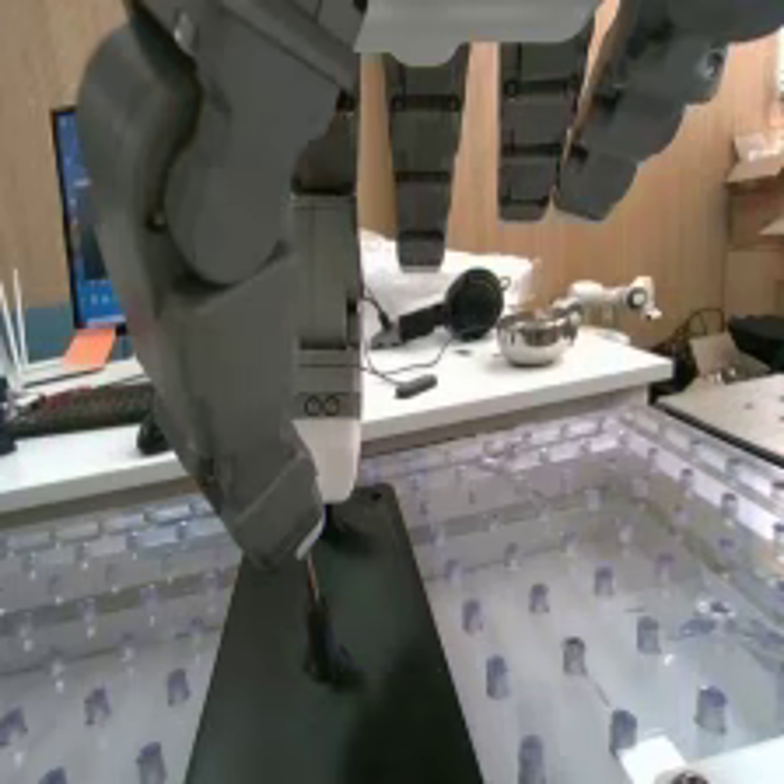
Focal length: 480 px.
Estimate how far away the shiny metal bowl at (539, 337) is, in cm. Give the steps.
True size: about 11.4 cm
Endpoints: (498, 337), (575, 337)
Apparent size = 575 - 498 = 77 px
Depth = focal length * true size / apparent size = 480 * 11.4 / 77 = 71.1 cm
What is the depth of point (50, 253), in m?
2.31
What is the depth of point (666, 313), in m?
2.76
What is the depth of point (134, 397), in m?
0.78
